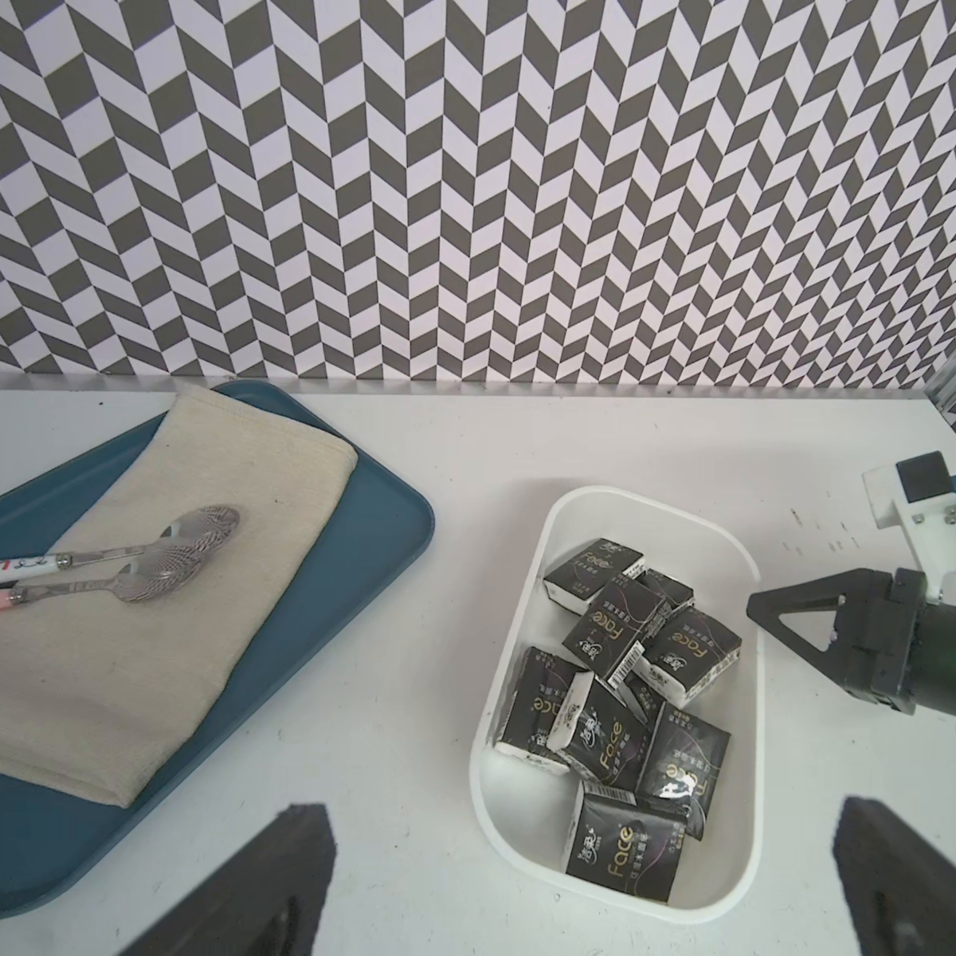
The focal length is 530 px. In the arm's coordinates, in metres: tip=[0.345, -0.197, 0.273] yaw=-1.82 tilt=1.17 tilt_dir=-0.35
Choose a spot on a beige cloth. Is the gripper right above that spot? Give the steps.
Beige cloth: pixel (68, 691)
Spot straight below the gripper: (428, 909)
Gap right in the image ≈ -0.217 m
Gap up in the image ≈ 0.091 m
Image right, in the arm's axes = (cos(yaw), sin(yaw)) = (cos(-1.82), sin(-1.82)) = (-0.247, -0.969)
Image up, in the arm's axes = (-sin(yaw), cos(yaw)) = (0.969, -0.247)
Move = gap right · image right + gap up · image up = -0.217 · (-0.247, -0.969) + 0.091 · (0.969, -0.247) = (0.142, 0.188) m
Target = tip + move = (0.345, -0.197) + (0.142, 0.188) = (0.487, -0.009) m
Length of the move = √(0.142² + 0.188²) = 0.236 m
Lined up (within 0.02 m)? 0.236 ≥ 0.02, so no
